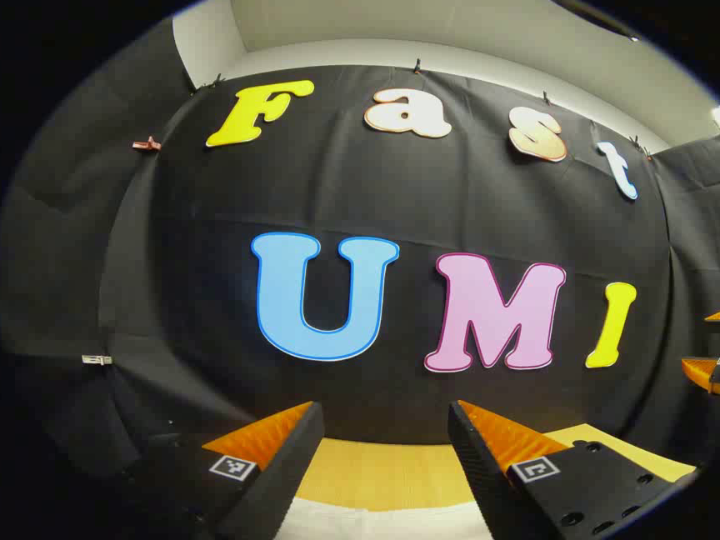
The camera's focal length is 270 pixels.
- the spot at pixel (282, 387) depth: 59.3 cm
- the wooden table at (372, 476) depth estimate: 46.9 cm
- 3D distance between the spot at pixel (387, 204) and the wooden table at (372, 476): 73.1 cm
